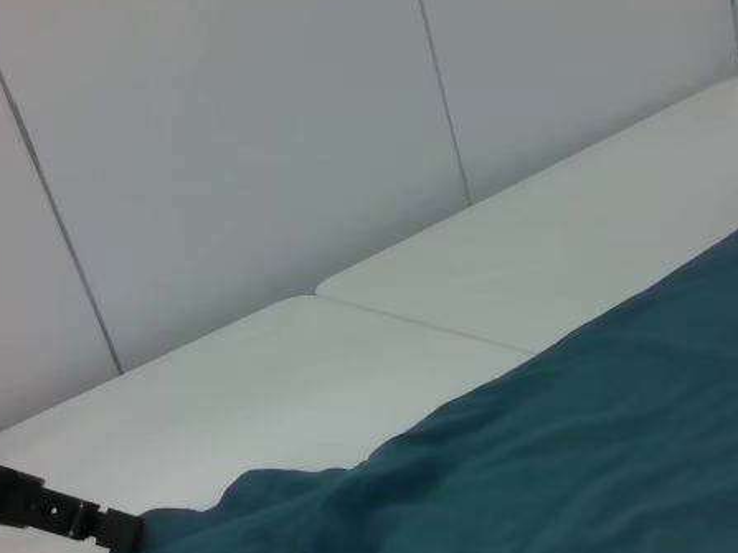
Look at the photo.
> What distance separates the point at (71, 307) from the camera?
82.0 cm
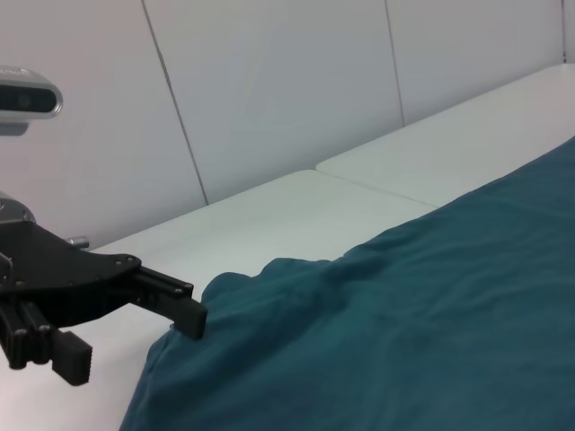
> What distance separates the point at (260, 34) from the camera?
83.4 cm
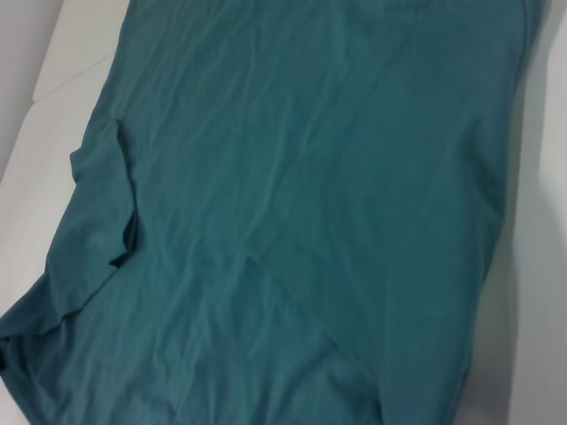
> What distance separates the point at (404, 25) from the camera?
30.9 cm
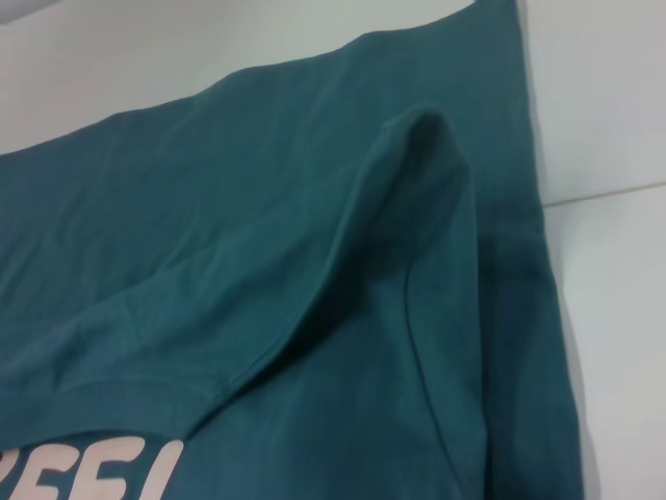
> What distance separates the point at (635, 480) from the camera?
22.2 cm
